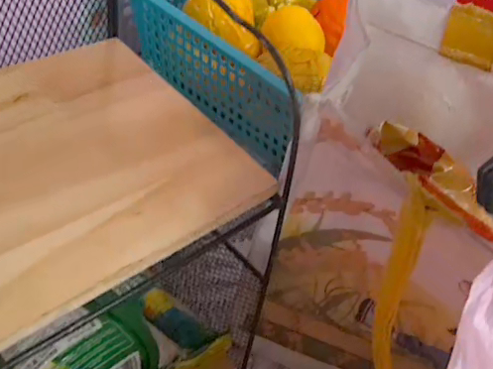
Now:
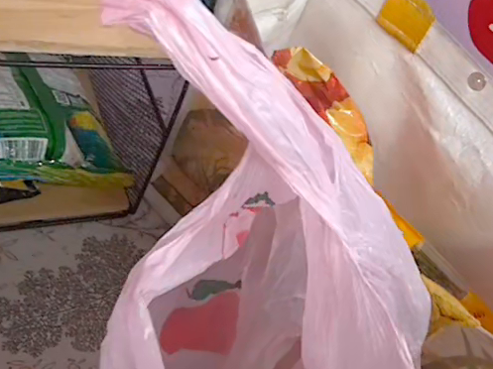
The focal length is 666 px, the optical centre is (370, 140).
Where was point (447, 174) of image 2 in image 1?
out of view
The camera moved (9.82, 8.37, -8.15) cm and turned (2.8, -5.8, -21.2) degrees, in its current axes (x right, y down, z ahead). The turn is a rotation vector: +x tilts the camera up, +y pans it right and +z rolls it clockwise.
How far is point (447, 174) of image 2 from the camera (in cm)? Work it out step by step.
Same point in image 1: out of view, so can't triangulate
Depth: about 53.9 cm
